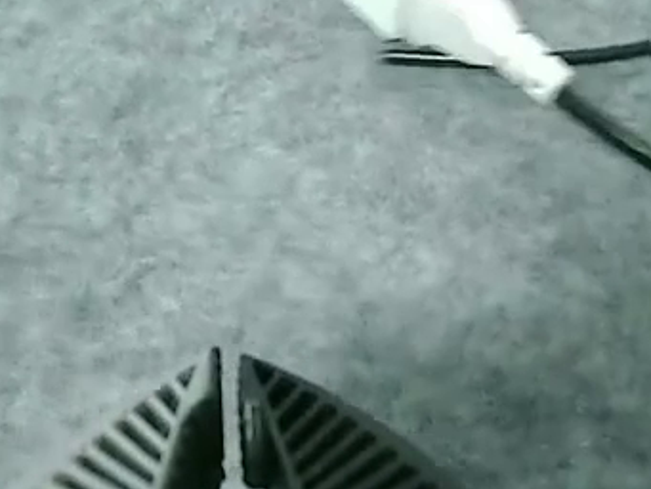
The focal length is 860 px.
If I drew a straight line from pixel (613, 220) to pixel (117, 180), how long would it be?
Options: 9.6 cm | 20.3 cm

9.6 cm

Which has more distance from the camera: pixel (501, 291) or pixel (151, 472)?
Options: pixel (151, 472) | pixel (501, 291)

pixel (501, 291)

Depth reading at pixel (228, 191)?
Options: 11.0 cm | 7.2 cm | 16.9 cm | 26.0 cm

16.9 cm

